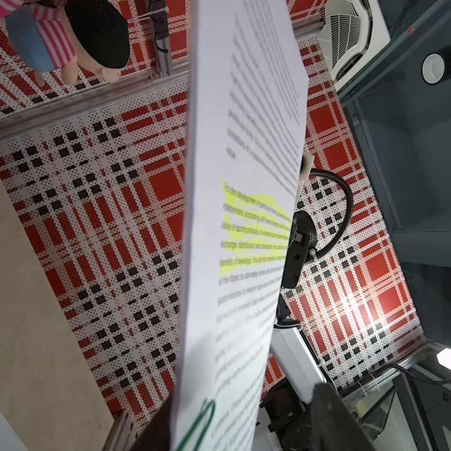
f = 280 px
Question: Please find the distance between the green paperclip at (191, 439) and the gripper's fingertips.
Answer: 2.5 centimeters.

